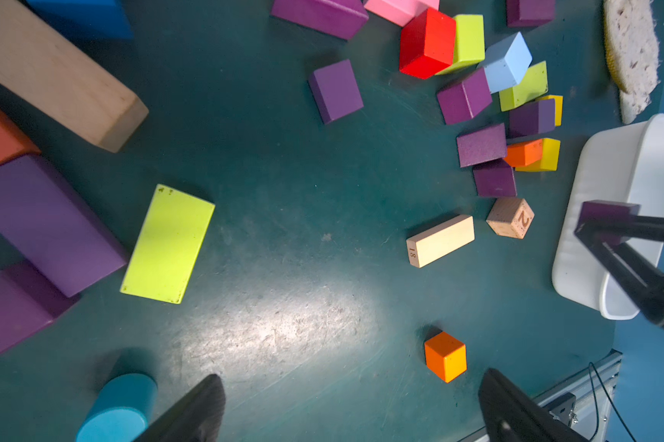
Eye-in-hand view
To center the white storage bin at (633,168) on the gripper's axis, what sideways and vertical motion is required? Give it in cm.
Roughly 32.6 centimeters right and 1.6 centimeters up.
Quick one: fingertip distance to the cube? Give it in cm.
Around 16.2 centimeters, I'd say.
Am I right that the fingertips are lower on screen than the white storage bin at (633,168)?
Yes.
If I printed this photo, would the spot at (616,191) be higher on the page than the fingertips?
Yes.
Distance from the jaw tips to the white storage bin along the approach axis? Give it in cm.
About 23.3 centimeters.
